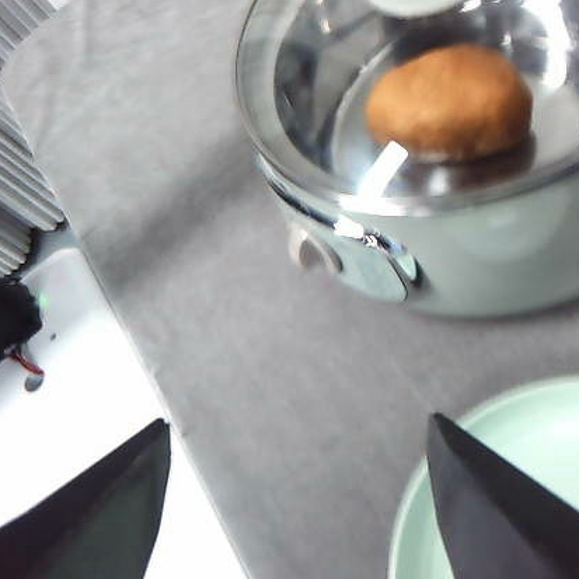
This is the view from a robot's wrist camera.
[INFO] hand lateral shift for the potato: 8.2 cm to the right
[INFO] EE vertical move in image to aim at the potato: Up
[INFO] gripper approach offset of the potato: 24.8 cm
